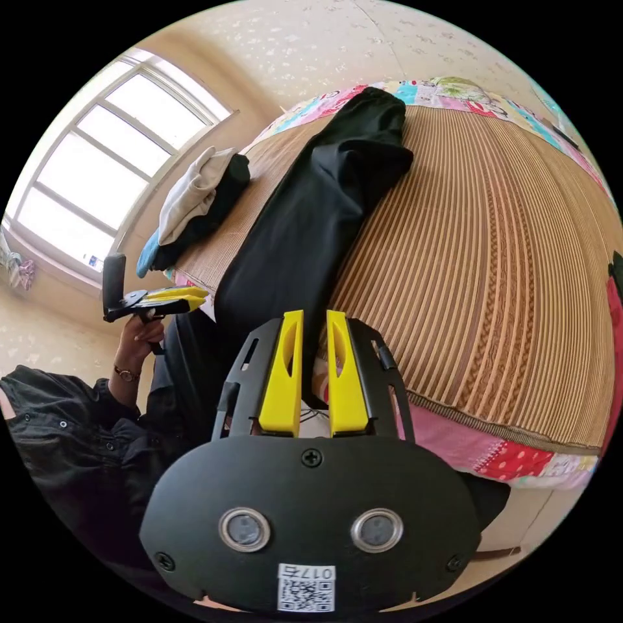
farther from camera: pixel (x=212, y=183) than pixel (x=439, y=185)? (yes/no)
yes
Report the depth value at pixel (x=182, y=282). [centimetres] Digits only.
52.5
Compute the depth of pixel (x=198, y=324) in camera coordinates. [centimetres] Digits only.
45.9
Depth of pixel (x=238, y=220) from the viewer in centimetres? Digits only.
46.5
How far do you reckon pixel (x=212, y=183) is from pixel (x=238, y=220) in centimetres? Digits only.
14.9
